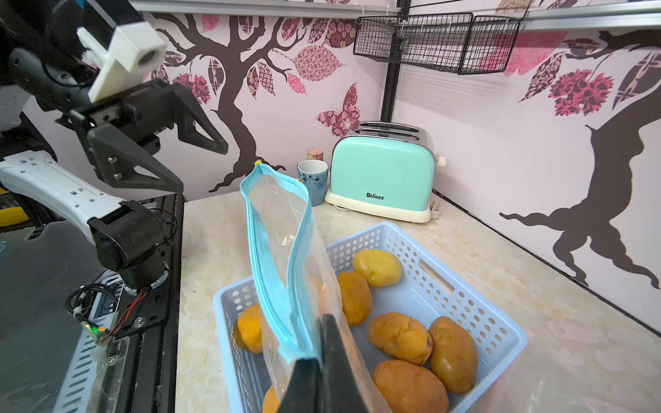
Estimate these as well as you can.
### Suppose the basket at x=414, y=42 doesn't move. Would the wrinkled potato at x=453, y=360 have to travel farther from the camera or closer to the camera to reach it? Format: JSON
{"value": "farther"}

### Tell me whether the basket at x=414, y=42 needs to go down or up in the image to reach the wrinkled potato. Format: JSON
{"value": "down"}

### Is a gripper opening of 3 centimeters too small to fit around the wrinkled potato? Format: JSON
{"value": true}

